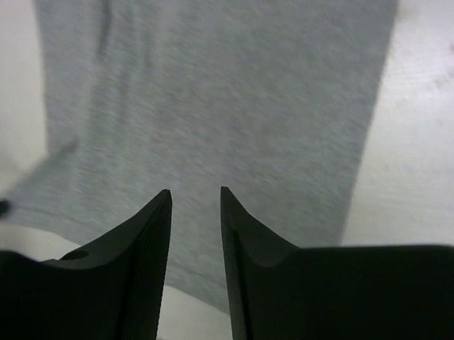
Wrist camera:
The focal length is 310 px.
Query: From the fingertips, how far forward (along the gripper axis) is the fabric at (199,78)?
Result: around 4.7in
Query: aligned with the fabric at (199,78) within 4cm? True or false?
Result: true
